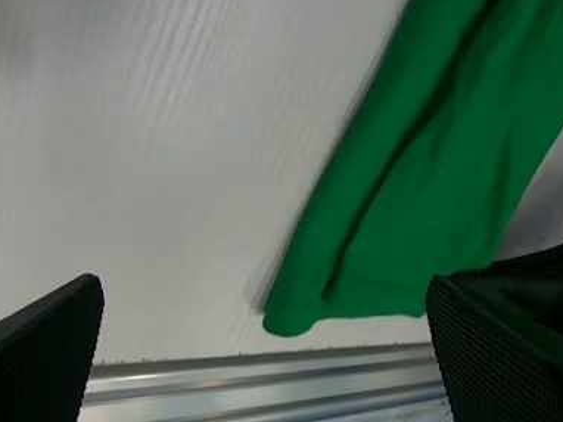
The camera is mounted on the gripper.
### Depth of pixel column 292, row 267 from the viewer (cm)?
30.1 cm.

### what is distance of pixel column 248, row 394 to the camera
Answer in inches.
14.2 in.

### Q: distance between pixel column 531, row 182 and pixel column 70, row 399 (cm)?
33.4 cm.

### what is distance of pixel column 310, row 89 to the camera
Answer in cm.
25.0 cm.

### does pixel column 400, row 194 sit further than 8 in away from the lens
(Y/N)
Y.

